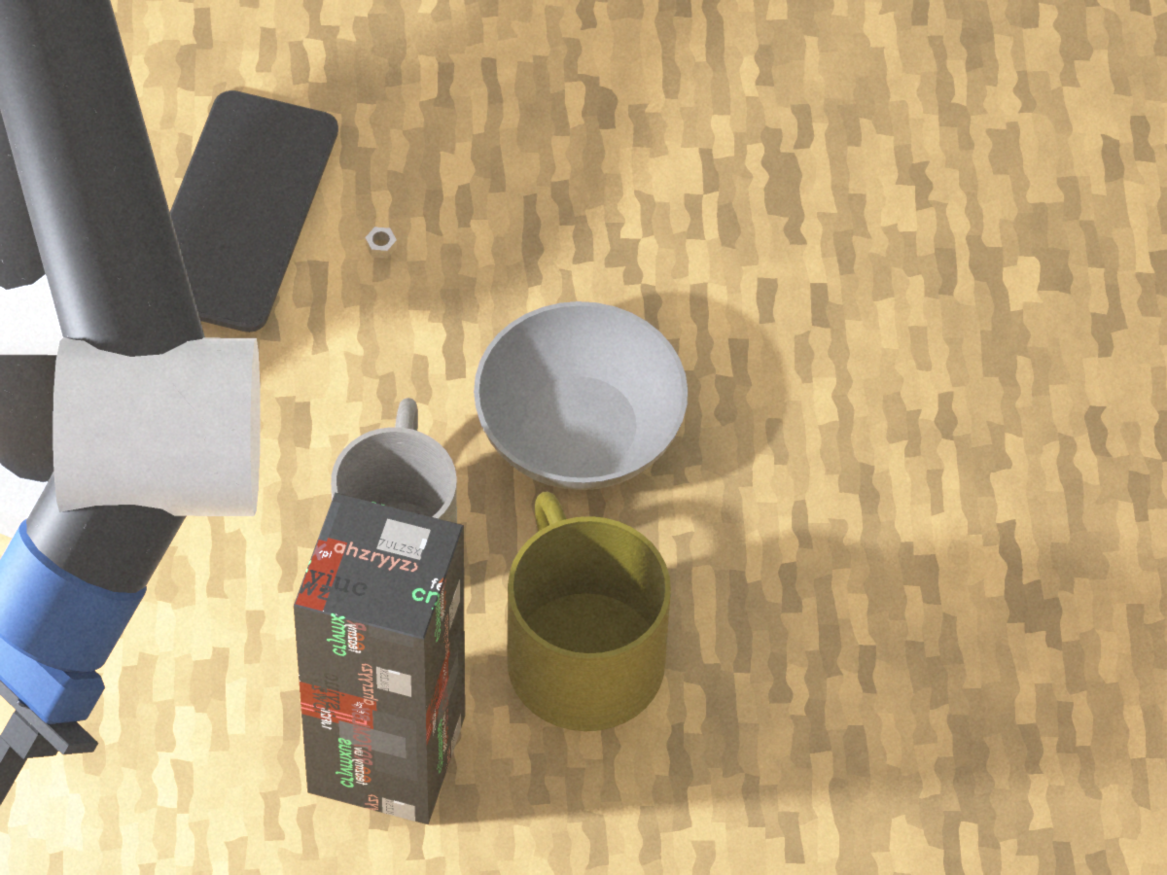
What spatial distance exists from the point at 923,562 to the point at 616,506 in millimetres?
178

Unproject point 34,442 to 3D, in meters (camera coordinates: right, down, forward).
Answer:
(-0.304, 0.003, 2.418)

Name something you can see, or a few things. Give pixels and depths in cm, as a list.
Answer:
- phone (248, 202): 258.9 cm
- nut (379, 235): 258.3 cm

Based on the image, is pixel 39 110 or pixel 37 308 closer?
pixel 39 110

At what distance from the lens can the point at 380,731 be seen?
230.6 cm

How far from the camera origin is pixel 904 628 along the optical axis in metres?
2.456

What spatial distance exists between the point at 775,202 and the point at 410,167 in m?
0.219

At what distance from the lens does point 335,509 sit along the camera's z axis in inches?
88.37

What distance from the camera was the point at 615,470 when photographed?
2497 mm

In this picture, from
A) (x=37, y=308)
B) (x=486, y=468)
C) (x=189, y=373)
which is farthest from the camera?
(x=486, y=468)

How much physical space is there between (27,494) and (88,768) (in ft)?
0.535

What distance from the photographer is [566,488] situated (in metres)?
2.468

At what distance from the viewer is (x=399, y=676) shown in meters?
2.248

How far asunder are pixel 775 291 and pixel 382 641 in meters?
0.454

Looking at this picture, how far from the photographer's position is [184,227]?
2579 mm

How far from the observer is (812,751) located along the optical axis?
2.414 metres

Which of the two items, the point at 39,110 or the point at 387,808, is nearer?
the point at 39,110

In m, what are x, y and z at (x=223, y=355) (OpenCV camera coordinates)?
(-0.159, -0.036, 1.926)
